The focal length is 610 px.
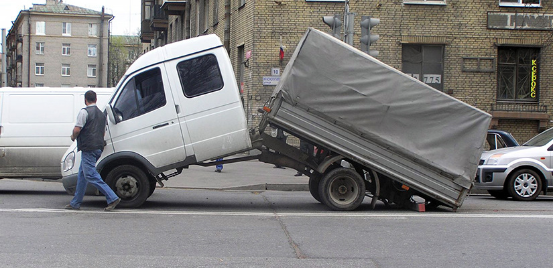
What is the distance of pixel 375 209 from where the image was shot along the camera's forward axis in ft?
32.2

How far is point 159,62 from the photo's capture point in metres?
9.00

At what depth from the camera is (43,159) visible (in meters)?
11.1

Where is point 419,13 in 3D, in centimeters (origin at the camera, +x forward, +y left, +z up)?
(1923, -451, 378)

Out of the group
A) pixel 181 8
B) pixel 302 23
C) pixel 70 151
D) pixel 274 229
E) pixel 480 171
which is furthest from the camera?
pixel 181 8

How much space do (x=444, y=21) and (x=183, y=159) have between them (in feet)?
42.1

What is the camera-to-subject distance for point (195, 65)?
29.5ft

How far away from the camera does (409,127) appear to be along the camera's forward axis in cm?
899

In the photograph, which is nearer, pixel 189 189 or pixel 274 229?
pixel 274 229

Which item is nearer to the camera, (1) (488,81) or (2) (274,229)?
(2) (274,229)

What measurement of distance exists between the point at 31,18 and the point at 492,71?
225 ft

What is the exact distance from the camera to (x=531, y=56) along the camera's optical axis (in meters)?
19.5

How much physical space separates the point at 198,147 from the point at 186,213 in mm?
981

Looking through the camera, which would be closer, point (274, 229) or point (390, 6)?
point (274, 229)

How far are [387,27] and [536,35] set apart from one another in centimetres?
475

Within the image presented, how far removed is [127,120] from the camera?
9.04 meters

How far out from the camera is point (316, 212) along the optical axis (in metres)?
9.25

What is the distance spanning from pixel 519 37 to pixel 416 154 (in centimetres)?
1223

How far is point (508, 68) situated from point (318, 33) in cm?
1266

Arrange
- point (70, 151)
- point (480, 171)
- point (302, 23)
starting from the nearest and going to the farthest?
point (70, 151)
point (480, 171)
point (302, 23)

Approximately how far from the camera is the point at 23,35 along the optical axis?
75875 mm

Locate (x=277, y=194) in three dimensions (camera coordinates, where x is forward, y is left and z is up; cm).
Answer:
(1212, -1, -120)

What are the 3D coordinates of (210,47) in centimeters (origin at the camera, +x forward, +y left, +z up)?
(898, 97, 126)
